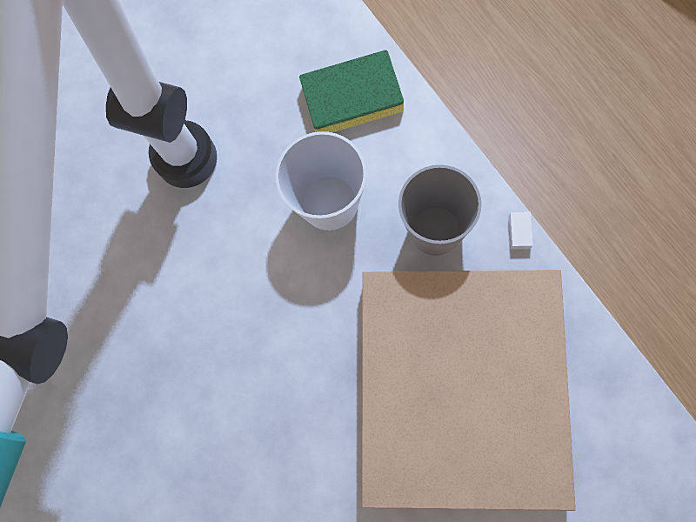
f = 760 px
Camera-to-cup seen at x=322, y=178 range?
84.8 centimetres
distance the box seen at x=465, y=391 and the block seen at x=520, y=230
18.3 centimetres
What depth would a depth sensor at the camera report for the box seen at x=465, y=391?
74.7 centimetres
